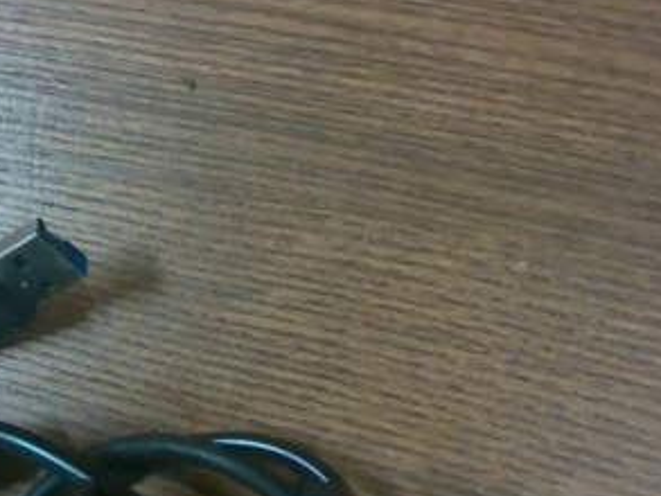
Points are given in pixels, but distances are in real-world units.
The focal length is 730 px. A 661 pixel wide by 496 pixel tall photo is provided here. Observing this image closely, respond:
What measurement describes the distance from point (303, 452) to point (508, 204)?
0.053 m

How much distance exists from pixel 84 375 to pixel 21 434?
0.014 metres

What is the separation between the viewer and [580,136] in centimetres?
12.9

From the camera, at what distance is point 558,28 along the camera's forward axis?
13.1 cm

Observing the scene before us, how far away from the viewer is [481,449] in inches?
4.80

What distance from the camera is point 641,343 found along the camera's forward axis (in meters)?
0.124

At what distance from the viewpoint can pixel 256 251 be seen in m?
0.127

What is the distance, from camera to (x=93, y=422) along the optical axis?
123 mm

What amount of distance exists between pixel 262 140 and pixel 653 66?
0.214 feet

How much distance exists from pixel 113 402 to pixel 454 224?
0.066 metres

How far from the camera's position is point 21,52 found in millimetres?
133

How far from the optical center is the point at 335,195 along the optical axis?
5.04 inches

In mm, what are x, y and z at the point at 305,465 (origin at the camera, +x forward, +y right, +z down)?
(120, -4, 35)

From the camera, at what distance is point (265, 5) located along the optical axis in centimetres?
13.3

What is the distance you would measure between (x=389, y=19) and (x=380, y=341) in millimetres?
56

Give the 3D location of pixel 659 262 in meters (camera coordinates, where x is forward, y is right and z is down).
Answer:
(0.126, 0.051, 0.002)

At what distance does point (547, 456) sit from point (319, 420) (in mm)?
36

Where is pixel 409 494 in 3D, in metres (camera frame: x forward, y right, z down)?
(0.121, 0.012, 0.040)
